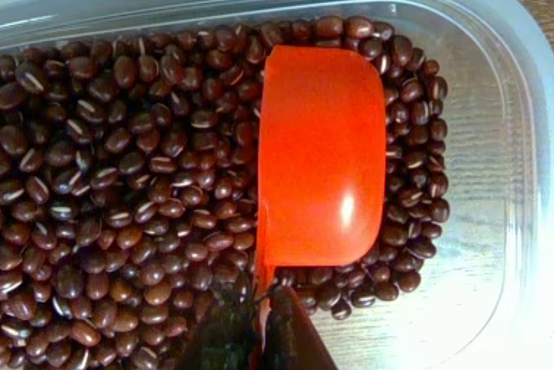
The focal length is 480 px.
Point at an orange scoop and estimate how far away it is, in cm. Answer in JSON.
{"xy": [321, 132], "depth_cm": 10.9}
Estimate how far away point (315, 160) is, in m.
0.109
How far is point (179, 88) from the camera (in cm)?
12.2
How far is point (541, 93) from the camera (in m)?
0.099
